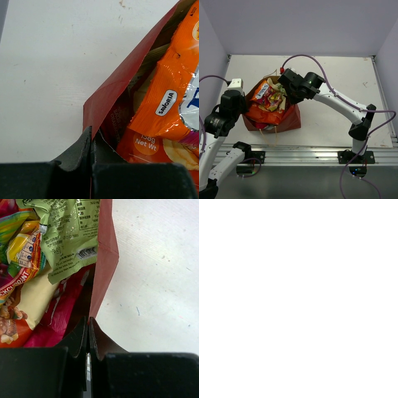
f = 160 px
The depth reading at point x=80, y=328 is 11.1 cm.
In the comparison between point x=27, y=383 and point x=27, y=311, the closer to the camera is point x=27, y=383.
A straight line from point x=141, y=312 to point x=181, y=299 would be 9.5 cm long.
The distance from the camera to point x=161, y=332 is 42.1 cm.
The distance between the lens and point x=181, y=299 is 39.5 cm.
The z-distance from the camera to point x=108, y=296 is 38.9 cm.
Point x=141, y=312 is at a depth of 40.3 cm.
